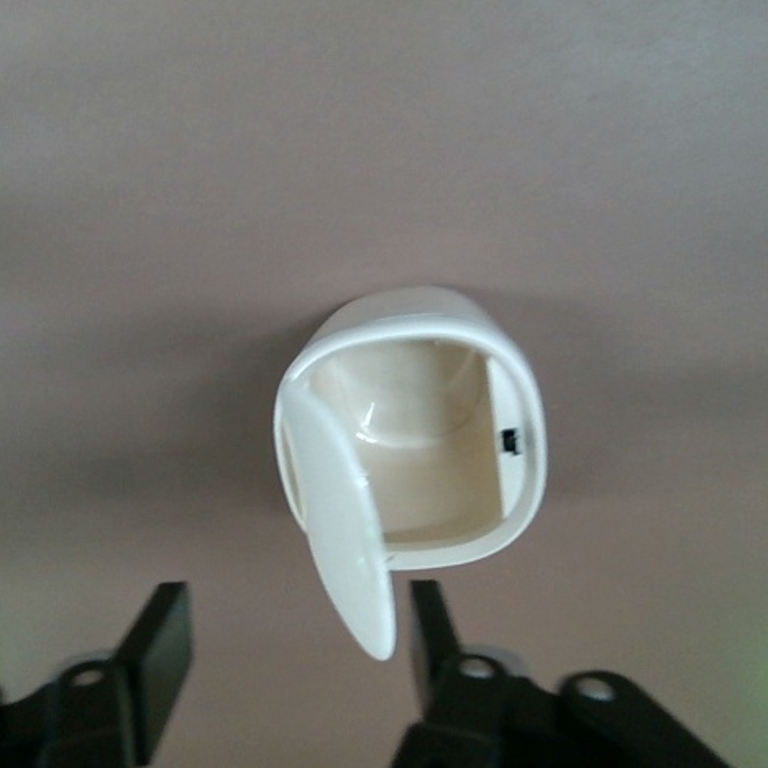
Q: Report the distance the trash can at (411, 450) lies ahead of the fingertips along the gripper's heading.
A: Still 273 millimeters.
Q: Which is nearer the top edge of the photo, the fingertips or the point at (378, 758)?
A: The fingertips are nearer the top of the photo than the point at (378, 758).
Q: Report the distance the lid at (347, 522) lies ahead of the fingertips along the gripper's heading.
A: Still 125 millimeters.
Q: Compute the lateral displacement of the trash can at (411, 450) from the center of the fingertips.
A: 54 millimeters to the right, roughly.
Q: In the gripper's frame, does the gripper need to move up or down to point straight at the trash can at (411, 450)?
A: It's down.
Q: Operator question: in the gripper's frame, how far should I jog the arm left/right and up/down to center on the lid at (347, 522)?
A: You'd move 11 millimeters to the right and 29 millimeters down.
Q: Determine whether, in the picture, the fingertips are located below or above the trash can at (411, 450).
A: In the picture, the fingertips are below the trash can at (411, 450).
